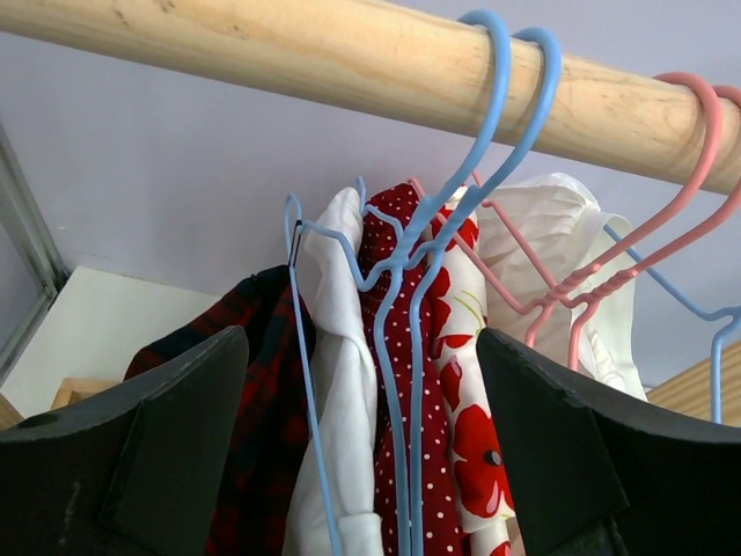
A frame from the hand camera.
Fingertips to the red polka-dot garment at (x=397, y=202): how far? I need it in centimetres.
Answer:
roughly 25.8cm
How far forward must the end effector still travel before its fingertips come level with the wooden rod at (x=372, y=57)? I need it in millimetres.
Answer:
roughly 24mm
